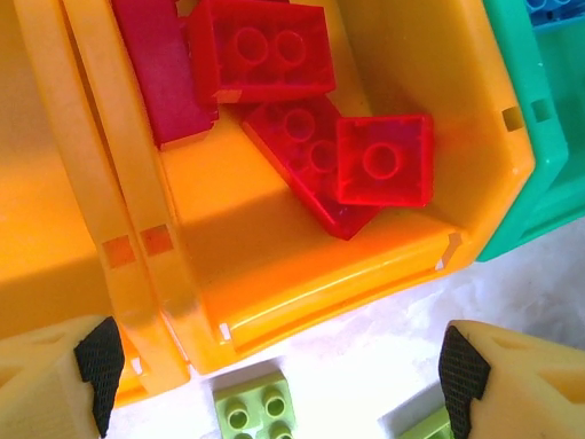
Gripper direction (vertical, image) to get away from the green bin near 559,126: down.
Best lateral move for the gripper to clear the green bin near 559,126: left.
